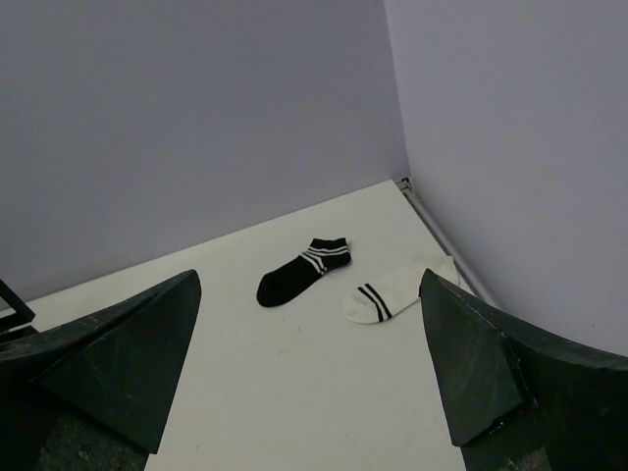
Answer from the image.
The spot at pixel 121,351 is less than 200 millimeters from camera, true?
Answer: Yes.
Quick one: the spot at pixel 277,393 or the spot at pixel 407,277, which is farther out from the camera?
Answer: The spot at pixel 407,277.
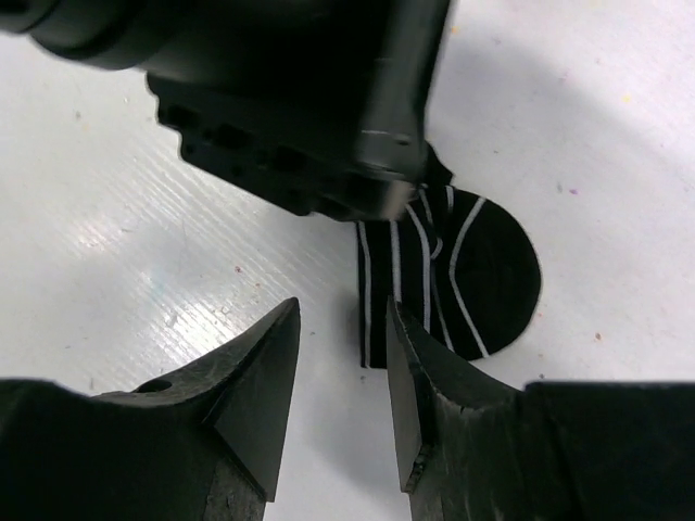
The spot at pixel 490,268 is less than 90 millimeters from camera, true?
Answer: No.
